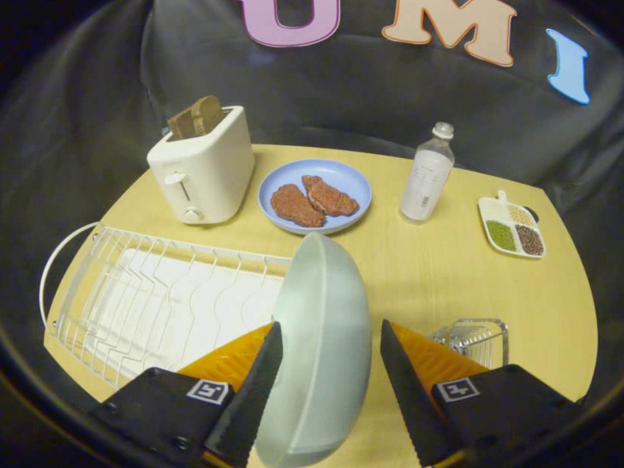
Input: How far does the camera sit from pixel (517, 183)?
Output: About 18.8 inches.
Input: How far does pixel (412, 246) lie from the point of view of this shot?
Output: 14.6 inches from the camera.
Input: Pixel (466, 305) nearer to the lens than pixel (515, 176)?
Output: yes
